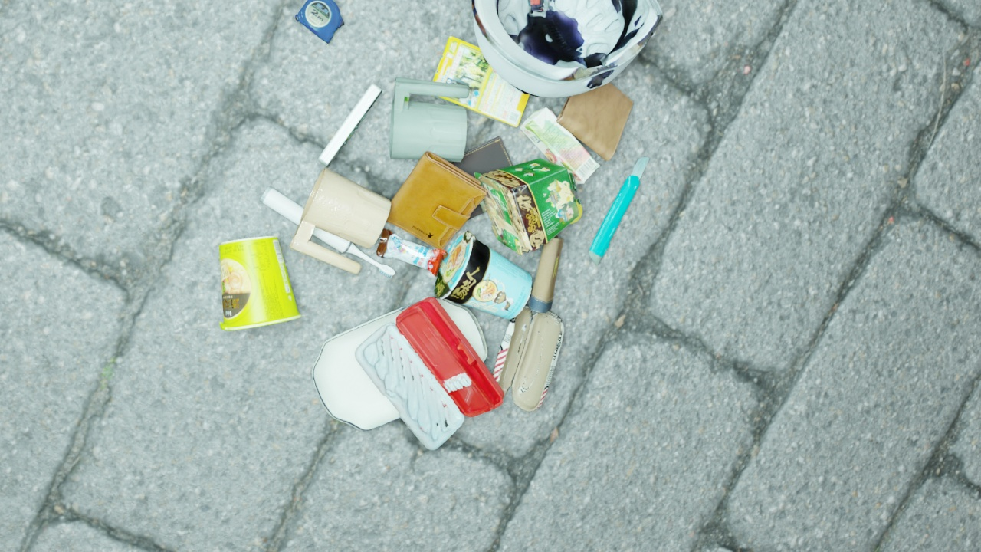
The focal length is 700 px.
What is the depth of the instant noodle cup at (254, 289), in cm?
99.7
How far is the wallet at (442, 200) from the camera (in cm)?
102.3
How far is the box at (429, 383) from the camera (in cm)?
104.5
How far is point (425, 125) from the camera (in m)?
0.948
